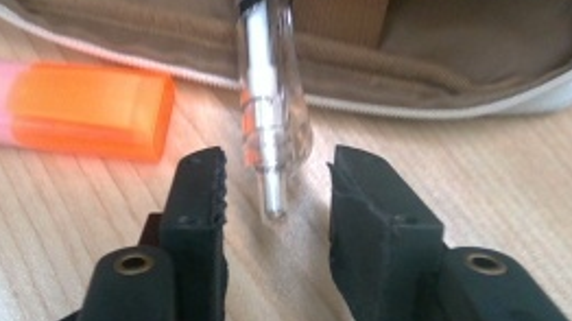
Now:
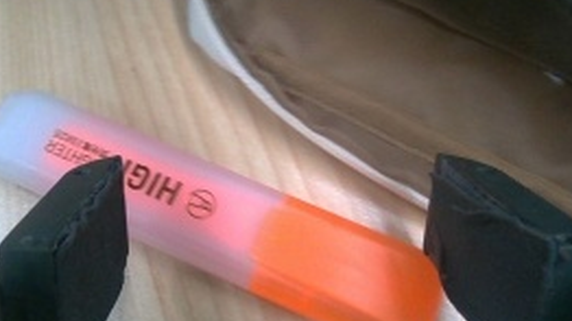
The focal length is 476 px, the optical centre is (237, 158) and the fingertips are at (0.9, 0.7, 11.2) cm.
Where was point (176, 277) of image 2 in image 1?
out of view
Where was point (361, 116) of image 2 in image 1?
[93, 12]
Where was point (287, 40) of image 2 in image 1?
out of view
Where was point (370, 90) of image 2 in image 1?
out of view
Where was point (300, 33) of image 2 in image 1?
out of view
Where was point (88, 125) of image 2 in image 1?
out of view
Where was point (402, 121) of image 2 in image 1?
[127, 6]
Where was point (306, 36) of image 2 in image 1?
out of view
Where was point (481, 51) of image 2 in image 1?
out of view
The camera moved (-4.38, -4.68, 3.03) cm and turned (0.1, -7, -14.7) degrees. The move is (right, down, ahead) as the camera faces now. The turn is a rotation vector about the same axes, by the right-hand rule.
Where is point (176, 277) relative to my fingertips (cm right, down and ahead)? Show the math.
In image 1: out of view, so can't triangulate
Depth by eye ~ 11.7 cm
Right of the camera = (x - centre x) * depth / focal length = (176 - 237) * 11.7 / 476 = -1.5 cm
Down from the camera = (y - centre y) * depth / focal length = (277 - 158) * 11.7 / 476 = 2.9 cm
From the fingertips = (right, down, depth) - fingertips = (-1.5, 2.9, 11.7) - (0.9, 0.7, 11.2) = (-2.4, 2.2, 0.5) cm
Between the fingers? no
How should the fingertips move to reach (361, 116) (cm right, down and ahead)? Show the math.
In image 1: (93, 12)
Lens distortion: small
With the camera's turn undone = (93, 12) rotated by (-0.1, 7, 14.7) degrees = (194, -7)
Parallax in x = 194 - 361 = -167 px
Pixels from centre = 194 - 237 = -43 px
Depth = (focal length * move right - pixels from centre * move ahead) / parallax = (476 * (-4.38) - (-43) * 3.03) / (-167) = (-2084.88 - (-130.29)) / (-167) = -1954.59 / (-167) = 11.7 cm
Right of the camera = (x - centre x) * depth / focal length = (361 - 237) * 11.7 / 476 = 3.0 cm
Down from the camera = (y - centre y) * depth / focal length = (116 - 158) * 11.7 / 476 = -1.0 cm
From the fingertips = (right, down, depth) - fingertips = (3.0, -1.0, 11.7) - (0.9, 0.7, 11.2) = (2.1, -1.7, 0.5) cm
Between the fingers? maybe
